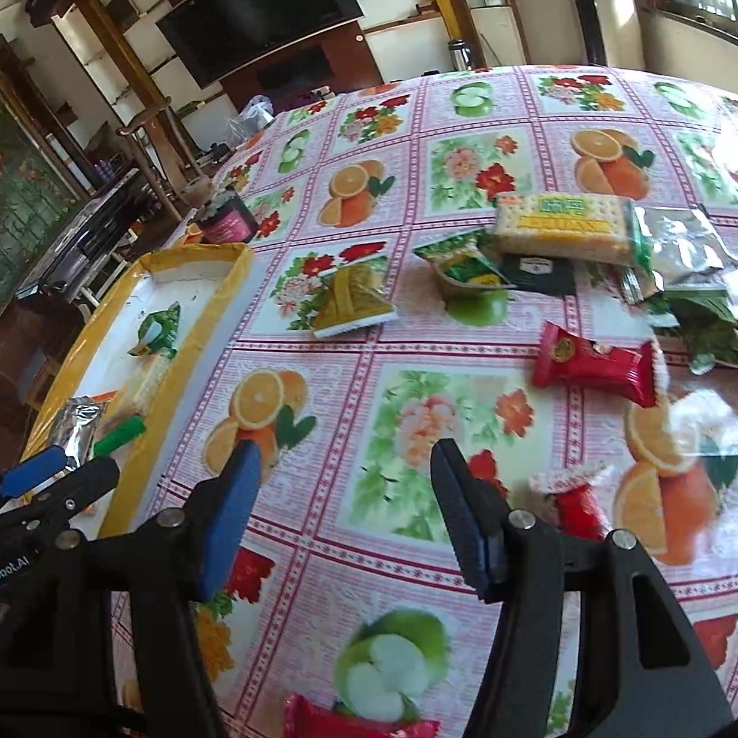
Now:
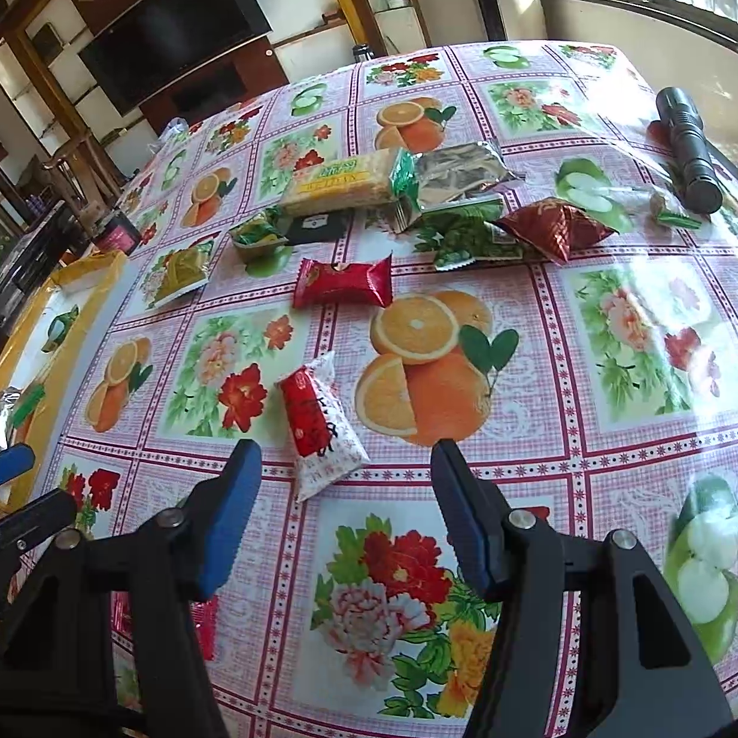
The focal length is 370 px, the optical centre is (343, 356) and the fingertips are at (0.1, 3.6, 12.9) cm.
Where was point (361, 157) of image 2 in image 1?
[588, 199]
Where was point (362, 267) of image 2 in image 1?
[627, 354]
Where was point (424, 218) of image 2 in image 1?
[665, 296]
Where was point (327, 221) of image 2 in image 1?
[551, 269]
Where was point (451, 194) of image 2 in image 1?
[684, 272]
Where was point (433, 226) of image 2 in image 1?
[669, 307]
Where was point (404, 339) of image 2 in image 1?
[657, 445]
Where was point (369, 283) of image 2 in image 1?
[635, 376]
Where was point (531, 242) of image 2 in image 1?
out of view
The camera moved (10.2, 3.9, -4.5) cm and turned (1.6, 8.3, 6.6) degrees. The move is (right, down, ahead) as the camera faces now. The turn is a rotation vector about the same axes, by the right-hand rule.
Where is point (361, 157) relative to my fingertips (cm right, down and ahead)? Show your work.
Match in image 1: (588, 199)
Lens distortion: too large to triangulate
Depth by eye ≈ 24.9 cm
Right of the camera ≈ 1.3 cm
Down from the camera ≈ -14.9 cm
Offset = (right, down, depth) - fingertips = (1.3, -14.9, 24.9) - (0.1, 3.6, 12.9) = (1.2, -18.5, 12.0) cm
Would the fingertips close on that exact spot? no
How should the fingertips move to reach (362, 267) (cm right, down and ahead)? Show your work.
Match in image 1: (627, 354)
Lens distortion: too large to triangulate
Depth by eye ≈ 20.0 cm
Right of the camera = (x - centre x) × depth / focal length = (362 - 343) × 20.0 / 370 = 1.0 cm
Down from the camera = (y - centre y) × depth / focal length = (267 - 356) × 20.0 / 370 = -4.8 cm
Offset = (right, down, depth) - fingertips = (1.0, -4.8, 20.0) - (0.1, 3.6, 12.9) = (0.9, -8.4, 7.1) cm
Would the fingertips close on that exact spot? no
